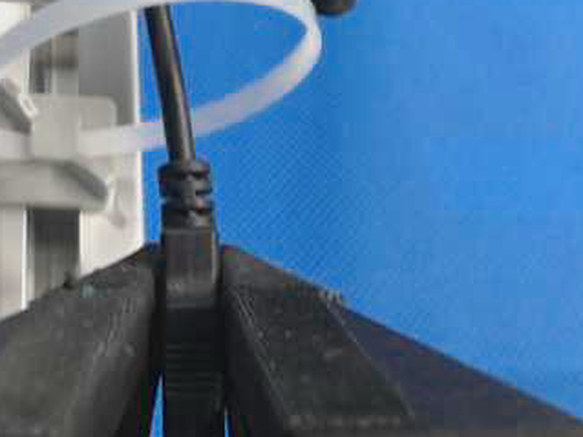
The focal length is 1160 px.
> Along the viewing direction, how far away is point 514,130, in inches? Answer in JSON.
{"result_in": 9.9}
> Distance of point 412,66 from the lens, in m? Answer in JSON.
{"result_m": 0.253}
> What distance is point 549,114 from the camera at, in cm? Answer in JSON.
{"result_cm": 25.6}
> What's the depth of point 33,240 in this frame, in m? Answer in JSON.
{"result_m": 0.187}
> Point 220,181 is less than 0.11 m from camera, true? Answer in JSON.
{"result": false}
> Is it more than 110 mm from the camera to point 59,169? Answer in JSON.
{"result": true}
